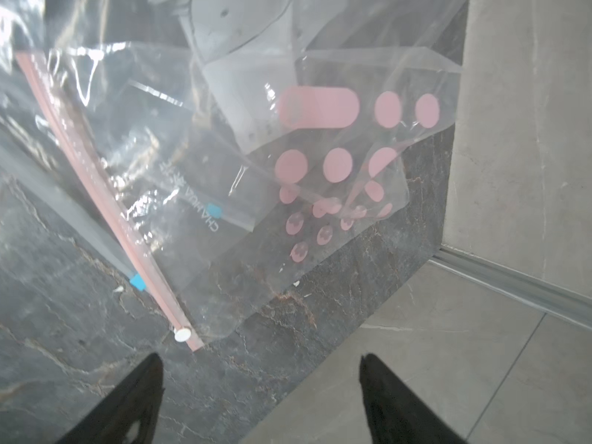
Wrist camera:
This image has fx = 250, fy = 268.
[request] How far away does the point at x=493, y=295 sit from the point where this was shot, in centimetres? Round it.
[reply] Approximately 53 cm.
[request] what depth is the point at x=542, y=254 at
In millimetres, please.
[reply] I'd say 492 mm.
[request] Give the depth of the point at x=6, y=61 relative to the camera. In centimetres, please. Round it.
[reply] Maybe 12 cm.
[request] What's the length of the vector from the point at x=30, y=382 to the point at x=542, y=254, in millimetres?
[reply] ~716 mm
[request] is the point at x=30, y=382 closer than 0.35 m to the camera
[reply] Yep
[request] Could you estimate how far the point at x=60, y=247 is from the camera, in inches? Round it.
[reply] Approximately 6 in.
